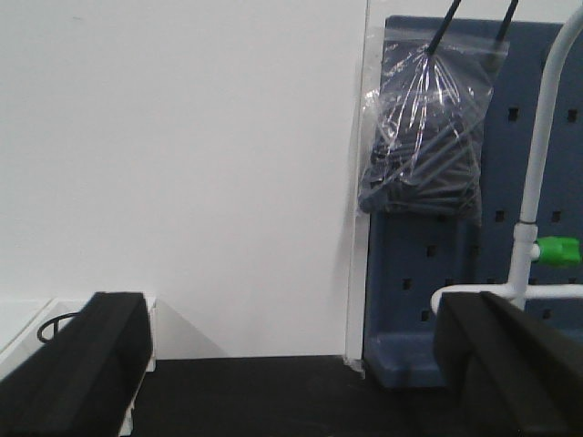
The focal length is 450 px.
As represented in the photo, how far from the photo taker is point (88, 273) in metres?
0.705

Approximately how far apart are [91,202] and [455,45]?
0.576 m

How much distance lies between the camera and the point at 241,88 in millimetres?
666

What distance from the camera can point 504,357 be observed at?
0.290ft

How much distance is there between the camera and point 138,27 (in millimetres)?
633

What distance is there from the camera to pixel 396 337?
29.13 inches

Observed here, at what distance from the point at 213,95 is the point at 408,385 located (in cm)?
51.5

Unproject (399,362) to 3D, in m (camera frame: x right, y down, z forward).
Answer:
(0.160, 0.235, 0.679)

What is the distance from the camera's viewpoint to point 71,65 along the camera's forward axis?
635mm

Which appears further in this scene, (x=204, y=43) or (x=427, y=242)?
(x=427, y=242)

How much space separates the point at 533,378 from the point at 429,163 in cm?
56.9

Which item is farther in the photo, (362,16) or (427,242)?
(427,242)

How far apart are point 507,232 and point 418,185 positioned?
20.8cm

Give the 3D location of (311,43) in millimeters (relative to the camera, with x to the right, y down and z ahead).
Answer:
(29, -238, 663)

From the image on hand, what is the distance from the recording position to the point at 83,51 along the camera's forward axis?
63.3 cm

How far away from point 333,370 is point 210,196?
1.117 feet

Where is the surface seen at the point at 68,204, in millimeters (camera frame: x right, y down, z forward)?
(-334, -2, 678)

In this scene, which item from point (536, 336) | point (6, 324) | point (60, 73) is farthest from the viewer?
point (6, 324)

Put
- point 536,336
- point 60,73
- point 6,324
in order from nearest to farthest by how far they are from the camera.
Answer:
point 536,336, point 60,73, point 6,324

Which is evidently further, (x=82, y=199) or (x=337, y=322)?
(x=337, y=322)

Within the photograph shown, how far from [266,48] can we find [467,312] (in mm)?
614

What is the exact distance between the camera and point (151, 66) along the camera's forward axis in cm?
64.7

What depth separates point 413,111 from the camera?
0.635 m
